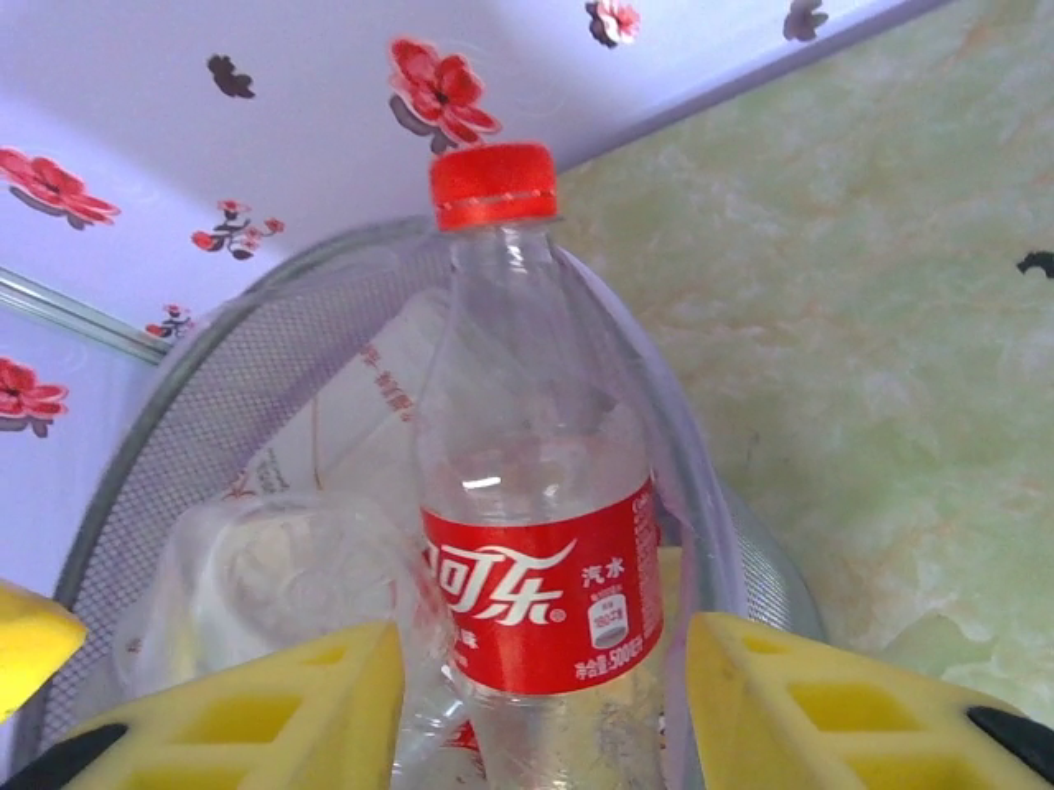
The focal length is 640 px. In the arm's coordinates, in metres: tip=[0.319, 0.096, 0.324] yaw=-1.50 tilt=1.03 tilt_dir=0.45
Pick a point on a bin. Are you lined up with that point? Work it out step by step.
Bin: pixel (181, 445)
Spot straight below the gripper: (866, 701)
Error right in the picture ≈ -0.202 m
Error up in the picture ≈ 0.097 m
Picture right, in the arm's axes = (cos(yaw), sin(yaw)) = (cos(-1.50), sin(-1.50)) = (0.071, -0.997)
Picture up, in the arm's axes = (-sin(yaw), cos(yaw)) = (0.997, 0.071)
Move = error right × picture right + error up × picture up = -0.202 × (0.071, -0.997) + 0.097 × (0.997, 0.071) = (0.082, 0.208) m
Target = tip + move = (0.319, 0.096) + (0.082, 0.208) = (0.401, 0.304) m
Distance to move = √(0.082² + 0.208²) = 0.224 m
Lined up (within 0.02 m)? 0.224 ≥ 0.02, so no
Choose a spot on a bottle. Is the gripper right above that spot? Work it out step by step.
Bottle: pixel (536, 560)
Spot straight below the gripper: (866, 701)
Error right in the picture ≈ -0.025 m
Error up in the picture ≈ 0.024 m
Picture right, in the arm's axes = (cos(yaw), sin(yaw)) = (cos(-1.50), sin(-1.50)) = (0.071, -0.997)
Picture up, in the arm's axes = (-sin(yaw), cos(yaw)) = (0.997, 0.071)
Move = error right × picture right + error up × picture up = -0.025 × (0.071, -0.997) + 0.024 × (0.997, 0.071) = (0.022, 0.027) m
Target = tip + move = (0.319, 0.096) + (0.022, 0.027) = (0.341, 0.123) m
Distance to move = √(0.022² + 0.027²) = 0.035 m
Lined up (within 0.02 m)? 0.035 ≥ 0.02, so no
